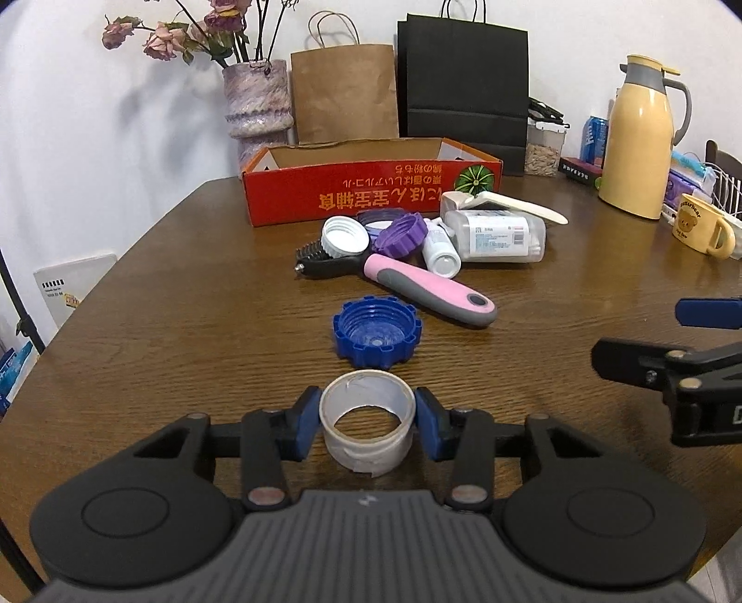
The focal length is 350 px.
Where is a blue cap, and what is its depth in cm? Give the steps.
Pixel: (377, 337)
Endpoints: (333, 330), (421, 334)
Span in pixels = sqrt((421 - 333)**2 + (334 - 330)**2) = 88 px
Real span ~ 5.2 cm
Depth = focal length * real span / span in pixels = 350 * 5.2 / 88 = 20.7 cm
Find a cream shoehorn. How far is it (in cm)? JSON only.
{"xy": [512, 204], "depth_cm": 31.2}
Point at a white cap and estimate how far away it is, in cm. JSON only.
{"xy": [346, 235], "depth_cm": 28.8}
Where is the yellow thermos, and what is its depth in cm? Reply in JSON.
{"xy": [642, 139], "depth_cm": 40.4}
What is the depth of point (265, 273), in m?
0.305
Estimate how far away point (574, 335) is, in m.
0.223
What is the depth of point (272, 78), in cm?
50.4
